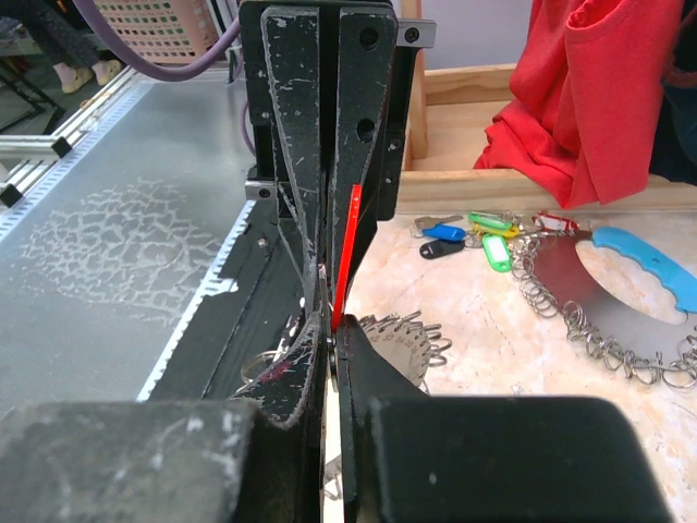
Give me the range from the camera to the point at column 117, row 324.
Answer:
The depth is 45.6 cm.
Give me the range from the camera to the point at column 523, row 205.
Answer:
The depth is 45.7 cm.
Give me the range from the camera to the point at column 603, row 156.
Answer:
The depth is 35.7 cm.
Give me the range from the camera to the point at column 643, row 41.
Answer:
The depth is 28.6 cm.
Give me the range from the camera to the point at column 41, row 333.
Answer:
The depth is 46.5 cm.
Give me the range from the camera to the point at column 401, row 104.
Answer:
The depth is 19.1 cm.
